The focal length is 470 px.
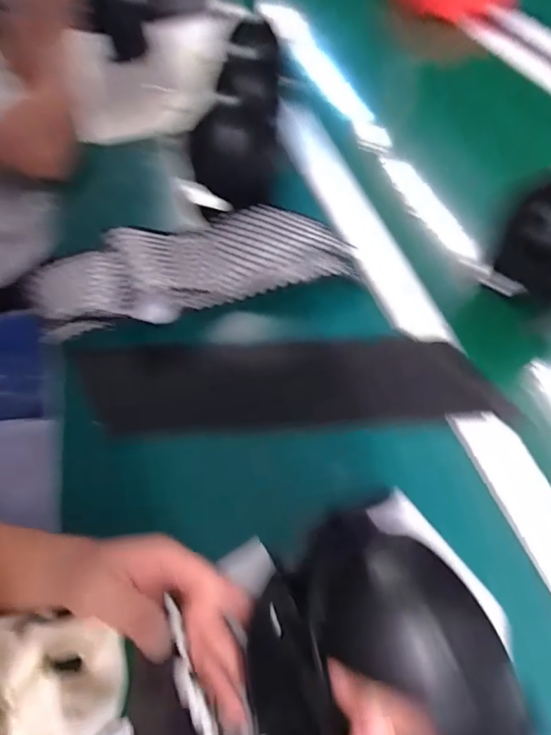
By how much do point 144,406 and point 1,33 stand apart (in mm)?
827

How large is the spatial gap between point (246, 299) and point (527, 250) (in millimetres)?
287

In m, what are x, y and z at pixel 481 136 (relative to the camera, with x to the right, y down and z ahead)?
(0.616, -0.690, 1.405)

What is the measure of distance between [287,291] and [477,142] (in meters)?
1.263

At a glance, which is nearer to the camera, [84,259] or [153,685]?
[153,685]

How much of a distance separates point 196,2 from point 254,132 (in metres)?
0.692

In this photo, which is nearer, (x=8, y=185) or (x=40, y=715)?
(x=40, y=715)

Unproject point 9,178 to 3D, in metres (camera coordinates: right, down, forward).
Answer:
(-0.394, -0.280, 0.694)

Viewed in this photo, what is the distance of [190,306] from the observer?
50.5cm

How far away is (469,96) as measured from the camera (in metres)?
1.268

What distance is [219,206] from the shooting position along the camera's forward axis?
1.896ft

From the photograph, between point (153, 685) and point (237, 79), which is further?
point (237, 79)

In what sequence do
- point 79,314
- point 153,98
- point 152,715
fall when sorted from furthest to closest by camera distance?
1. point 153,98
2. point 79,314
3. point 152,715

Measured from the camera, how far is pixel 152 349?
0.507m

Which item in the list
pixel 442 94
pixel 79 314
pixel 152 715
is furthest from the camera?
pixel 442 94

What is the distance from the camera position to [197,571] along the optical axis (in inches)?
9.53

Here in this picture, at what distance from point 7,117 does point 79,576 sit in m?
0.609

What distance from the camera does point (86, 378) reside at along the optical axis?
0.539 meters

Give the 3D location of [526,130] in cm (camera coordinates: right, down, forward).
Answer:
(69.3, -65.5, 129.7)

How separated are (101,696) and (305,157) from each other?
761 millimetres

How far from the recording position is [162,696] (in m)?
0.292

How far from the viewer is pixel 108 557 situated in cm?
25.6

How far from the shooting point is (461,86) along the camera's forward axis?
1265 millimetres
